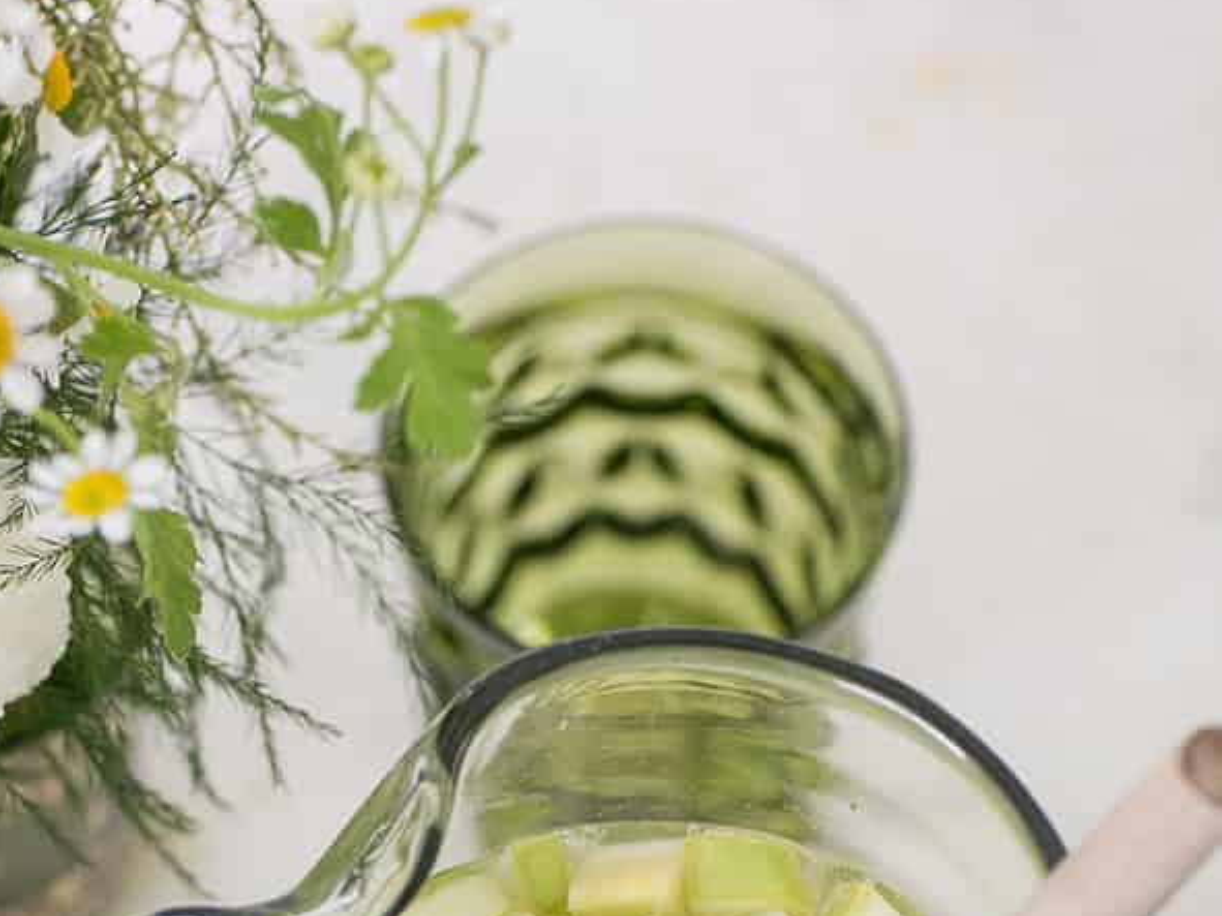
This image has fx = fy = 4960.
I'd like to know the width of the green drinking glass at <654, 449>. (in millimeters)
80mm.
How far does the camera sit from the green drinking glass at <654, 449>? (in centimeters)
94.5cm.
